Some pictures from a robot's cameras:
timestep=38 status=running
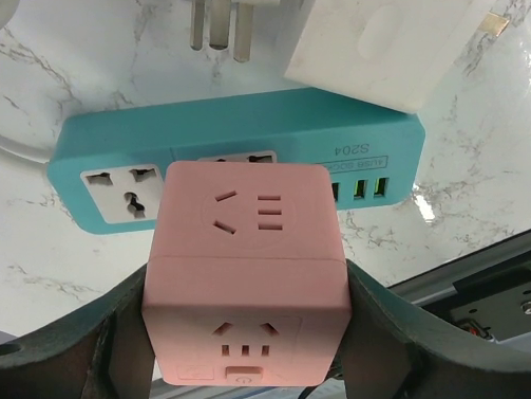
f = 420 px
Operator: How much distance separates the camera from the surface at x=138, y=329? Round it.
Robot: The surface at x=138, y=329 sits about 10 cm away.
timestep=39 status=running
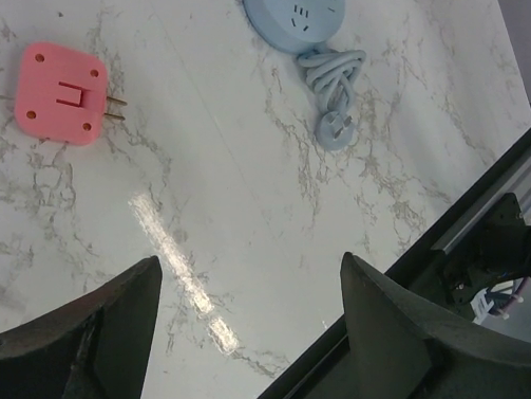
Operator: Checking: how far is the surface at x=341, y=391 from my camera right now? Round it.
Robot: About 42 cm from the camera.
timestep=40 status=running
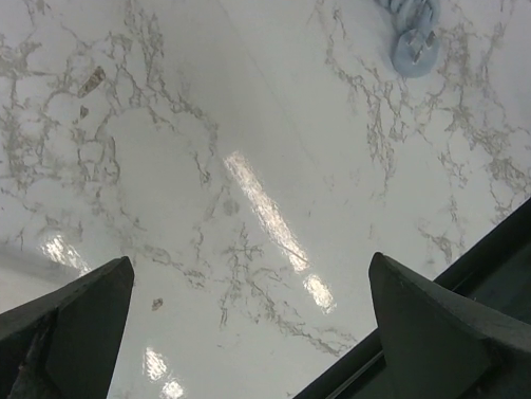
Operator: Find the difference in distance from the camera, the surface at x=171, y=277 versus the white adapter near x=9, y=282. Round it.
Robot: That's about 6 cm.
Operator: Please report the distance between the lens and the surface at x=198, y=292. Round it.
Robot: The surface at x=198, y=292 sits about 32 cm away.
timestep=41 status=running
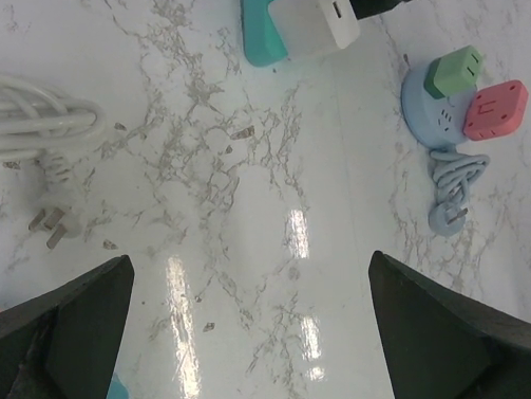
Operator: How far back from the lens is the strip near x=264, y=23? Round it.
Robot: Somewhere near 34 cm.
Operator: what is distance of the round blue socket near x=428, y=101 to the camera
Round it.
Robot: Around 45 cm.
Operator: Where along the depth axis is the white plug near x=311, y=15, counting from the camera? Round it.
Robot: Close to 32 cm.
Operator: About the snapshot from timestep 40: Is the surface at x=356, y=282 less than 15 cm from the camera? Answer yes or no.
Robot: no
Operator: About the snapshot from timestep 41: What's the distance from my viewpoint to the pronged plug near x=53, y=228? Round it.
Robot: Its depth is about 28 cm.
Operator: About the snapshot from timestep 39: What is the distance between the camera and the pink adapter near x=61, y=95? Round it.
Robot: Roughly 29 cm.
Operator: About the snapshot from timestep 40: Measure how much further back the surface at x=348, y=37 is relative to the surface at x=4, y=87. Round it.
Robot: Depth difference is 8 cm.
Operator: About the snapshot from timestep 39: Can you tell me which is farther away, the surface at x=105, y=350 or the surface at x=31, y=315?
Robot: The surface at x=31, y=315, I'd say.
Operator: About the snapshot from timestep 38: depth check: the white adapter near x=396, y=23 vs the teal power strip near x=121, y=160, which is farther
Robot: Probably the teal power strip.
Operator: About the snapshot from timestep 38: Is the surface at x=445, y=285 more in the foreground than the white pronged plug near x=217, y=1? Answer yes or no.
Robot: no
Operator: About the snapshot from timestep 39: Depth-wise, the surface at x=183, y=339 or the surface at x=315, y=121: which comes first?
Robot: the surface at x=183, y=339
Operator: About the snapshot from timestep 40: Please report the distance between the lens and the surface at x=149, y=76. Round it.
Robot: Looks like 30 cm.
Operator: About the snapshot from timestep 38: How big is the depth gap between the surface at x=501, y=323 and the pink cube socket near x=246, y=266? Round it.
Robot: Something like 22 cm.
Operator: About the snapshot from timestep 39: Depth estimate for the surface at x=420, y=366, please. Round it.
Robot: Approximately 8 cm.
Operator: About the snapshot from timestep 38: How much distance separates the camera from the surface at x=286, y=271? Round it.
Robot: About 12 cm.
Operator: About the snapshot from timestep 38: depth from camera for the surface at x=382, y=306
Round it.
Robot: The camera is 10 cm from the surface at x=382, y=306.
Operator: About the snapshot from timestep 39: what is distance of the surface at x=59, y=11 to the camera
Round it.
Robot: Somewhere near 30 cm.
